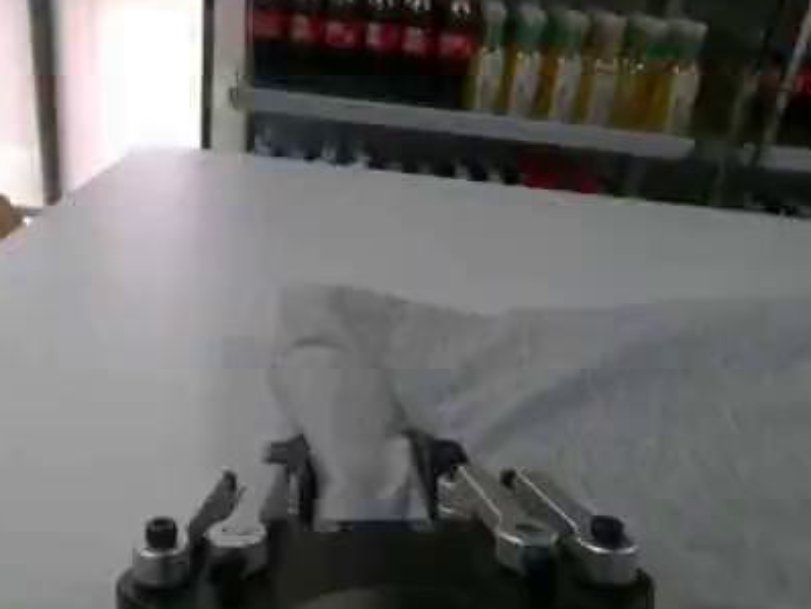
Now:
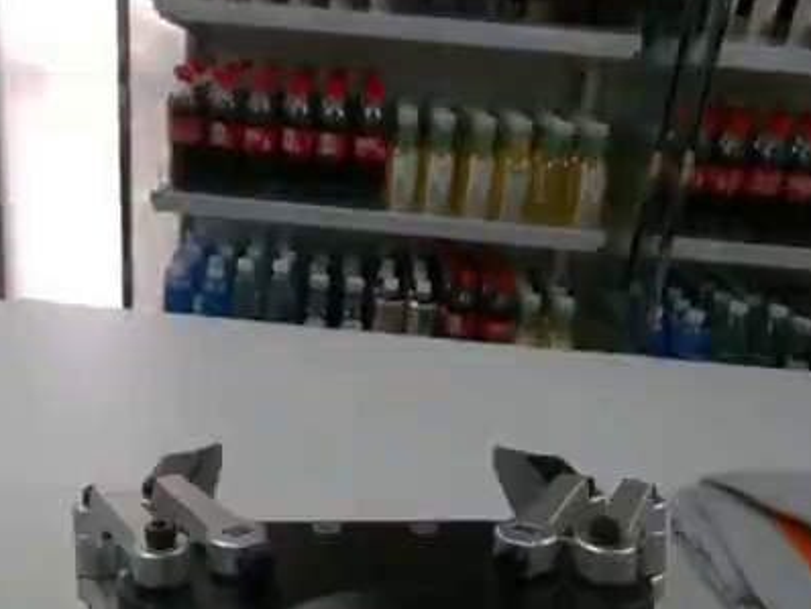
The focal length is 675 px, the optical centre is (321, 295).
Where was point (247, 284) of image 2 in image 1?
hidden
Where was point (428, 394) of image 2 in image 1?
[599, 238]
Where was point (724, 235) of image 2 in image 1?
out of view
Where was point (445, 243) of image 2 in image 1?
[525, 149]
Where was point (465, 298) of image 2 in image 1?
hidden
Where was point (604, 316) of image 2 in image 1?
hidden
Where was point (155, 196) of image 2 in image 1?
[233, 93]
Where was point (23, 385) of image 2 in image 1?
[201, 211]
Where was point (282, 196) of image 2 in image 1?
[362, 94]
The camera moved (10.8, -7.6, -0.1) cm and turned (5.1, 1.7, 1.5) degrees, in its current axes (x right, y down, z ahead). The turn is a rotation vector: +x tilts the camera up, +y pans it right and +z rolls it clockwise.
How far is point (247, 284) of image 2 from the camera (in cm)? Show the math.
Same point in image 1: hidden, so can't triangulate
Depth ≈ 136.3 cm
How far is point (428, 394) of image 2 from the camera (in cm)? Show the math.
Same point in image 1: (599, 238)
Lens distortion: small
Without the rotation = (599, 238) rotated by (-5.1, -1.7, -1.5) degrees = (574, 292)
Parallax in x = 574 - 428 = 146 px
Pixels from centre = 574 - 321 = 253 px
Depth = (focal length · move right - pixels from centre · move ahead) / parallax = (675 · 10.8 - 253 · (-0.1)) / 146 = (7290 - (-25.3)) / 146 = 7315.3 / 146 = 50.1 cm
